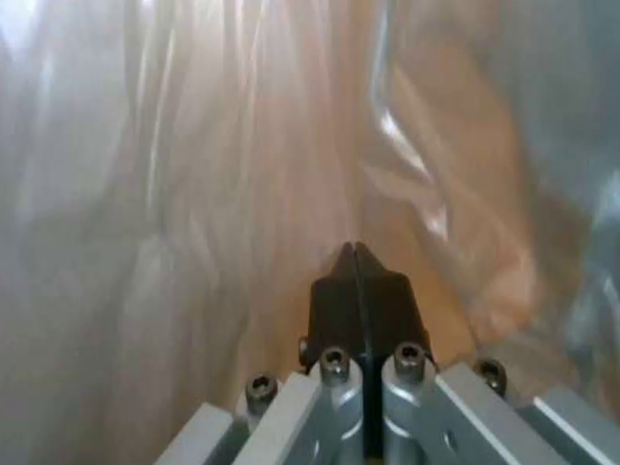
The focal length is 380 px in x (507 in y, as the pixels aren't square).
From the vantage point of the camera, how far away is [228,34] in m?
0.156

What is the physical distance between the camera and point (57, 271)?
15.4 centimetres

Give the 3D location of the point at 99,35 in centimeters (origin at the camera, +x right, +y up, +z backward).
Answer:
(-8.5, 6.0, -15.6)

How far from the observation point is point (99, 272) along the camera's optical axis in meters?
0.158

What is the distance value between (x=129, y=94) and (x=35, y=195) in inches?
1.86

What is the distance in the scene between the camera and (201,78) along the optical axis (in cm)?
15.8

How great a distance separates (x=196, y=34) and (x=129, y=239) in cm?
6.9

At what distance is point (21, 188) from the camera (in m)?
0.152

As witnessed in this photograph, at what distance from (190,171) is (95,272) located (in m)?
0.049

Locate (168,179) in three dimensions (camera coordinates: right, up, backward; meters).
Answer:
(-0.059, 0.017, -0.161)

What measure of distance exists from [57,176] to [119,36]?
50mm

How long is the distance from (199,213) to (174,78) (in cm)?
4.3

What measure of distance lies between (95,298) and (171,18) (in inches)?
3.57

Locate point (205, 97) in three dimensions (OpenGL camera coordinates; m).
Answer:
(-0.043, 0.042, -0.159)

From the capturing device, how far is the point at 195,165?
16.2 cm

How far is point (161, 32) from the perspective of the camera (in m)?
0.156

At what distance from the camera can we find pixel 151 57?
15.8 cm

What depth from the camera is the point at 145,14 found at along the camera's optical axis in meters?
0.155
